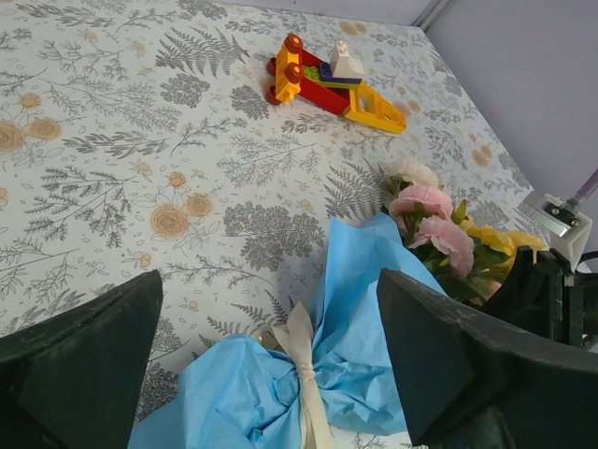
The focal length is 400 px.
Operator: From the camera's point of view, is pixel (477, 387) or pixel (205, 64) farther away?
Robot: pixel (205, 64)
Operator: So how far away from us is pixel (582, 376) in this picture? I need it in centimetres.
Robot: approx. 5.4 cm
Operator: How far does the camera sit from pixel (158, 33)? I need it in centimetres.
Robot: approx. 54.4 cm
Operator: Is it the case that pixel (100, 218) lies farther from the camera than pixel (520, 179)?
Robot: no
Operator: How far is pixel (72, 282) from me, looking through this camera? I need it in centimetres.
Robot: approx. 34.5 cm
